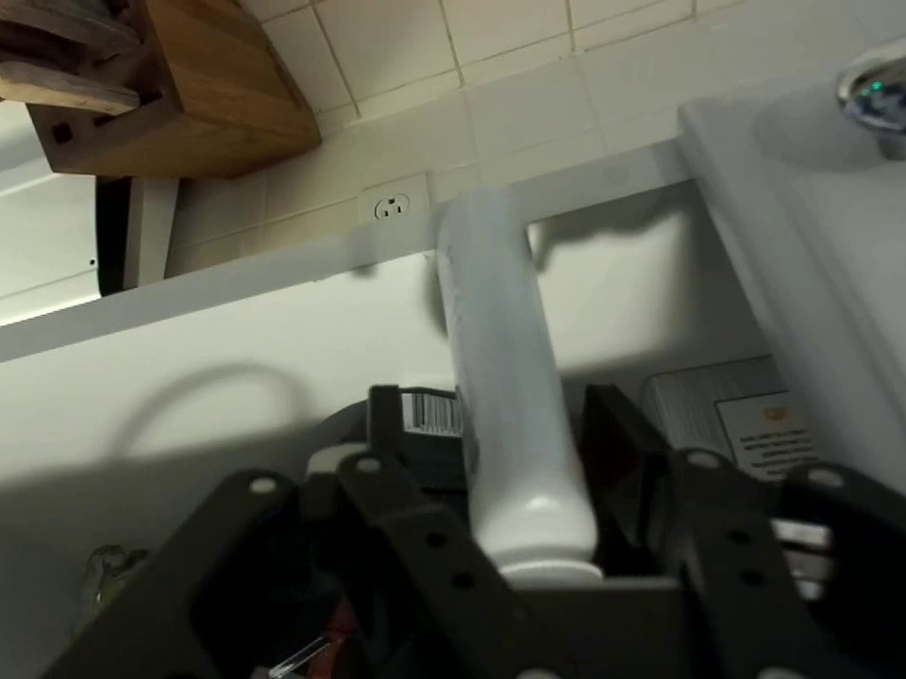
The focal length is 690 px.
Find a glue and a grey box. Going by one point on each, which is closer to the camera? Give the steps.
Glue: at (512, 367), depth ~ 16.0 cm
Grey box: at (766, 433), depth ~ 25.7 cm
Depths: 16.0 < 25.7
Closer to the camera: glue
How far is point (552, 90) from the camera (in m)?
0.680
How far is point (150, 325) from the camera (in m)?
0.243
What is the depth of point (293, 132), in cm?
65.3
